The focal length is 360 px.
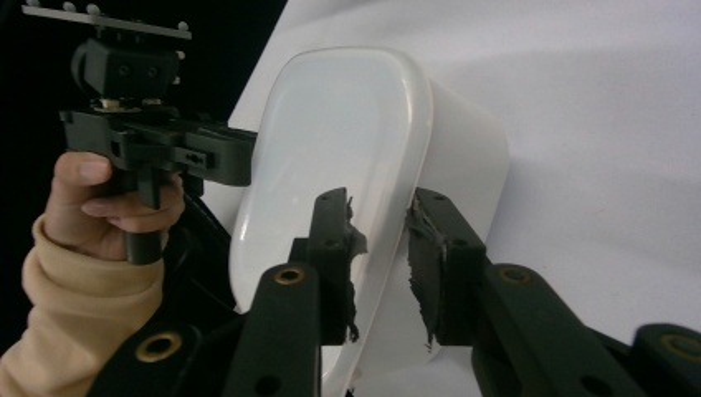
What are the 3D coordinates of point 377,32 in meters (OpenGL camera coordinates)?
(0.022, 0.133, -0.287)

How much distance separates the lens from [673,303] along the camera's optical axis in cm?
10.9

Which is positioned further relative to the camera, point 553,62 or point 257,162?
point 257,162

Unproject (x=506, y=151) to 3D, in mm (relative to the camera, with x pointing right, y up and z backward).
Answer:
(70, 21, -159)

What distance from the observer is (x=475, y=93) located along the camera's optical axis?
0.635 ft

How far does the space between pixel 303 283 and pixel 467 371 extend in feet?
0.378

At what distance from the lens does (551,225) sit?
14.2 centimetres

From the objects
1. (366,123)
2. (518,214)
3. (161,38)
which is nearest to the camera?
(366,123)

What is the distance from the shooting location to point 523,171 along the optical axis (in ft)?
0.520

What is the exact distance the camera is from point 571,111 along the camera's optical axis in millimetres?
151

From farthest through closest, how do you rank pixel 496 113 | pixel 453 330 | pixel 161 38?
1. pixel 161 38
2. pixel 496 113
3. pixel 453 330

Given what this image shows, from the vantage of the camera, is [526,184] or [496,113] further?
[496,113]

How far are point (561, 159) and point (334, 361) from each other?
0.120 meters

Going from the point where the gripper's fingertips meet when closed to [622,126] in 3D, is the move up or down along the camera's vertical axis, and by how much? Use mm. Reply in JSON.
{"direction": "up", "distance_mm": 34}

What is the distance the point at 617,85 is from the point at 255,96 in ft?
1.271

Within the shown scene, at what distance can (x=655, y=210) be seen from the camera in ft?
0.392

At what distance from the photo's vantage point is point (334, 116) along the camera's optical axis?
5.57 inches

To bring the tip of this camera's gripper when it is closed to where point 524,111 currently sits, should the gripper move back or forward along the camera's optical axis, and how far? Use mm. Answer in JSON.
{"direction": "forward", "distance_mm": 55}

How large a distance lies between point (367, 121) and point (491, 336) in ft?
0.237

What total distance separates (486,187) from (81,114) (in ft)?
0.775

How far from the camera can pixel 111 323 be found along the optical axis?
0.289m

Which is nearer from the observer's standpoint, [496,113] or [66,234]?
[496,113]

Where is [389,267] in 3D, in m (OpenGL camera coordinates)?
(0.011, -0.020, -0.105)

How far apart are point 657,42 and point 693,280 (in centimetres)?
9.0

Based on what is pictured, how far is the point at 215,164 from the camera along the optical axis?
0.197 meters

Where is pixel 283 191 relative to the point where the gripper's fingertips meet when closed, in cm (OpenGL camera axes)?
(-4.1, 1.0, -6.1)

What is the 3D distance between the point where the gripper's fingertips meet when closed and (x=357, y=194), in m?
0.010
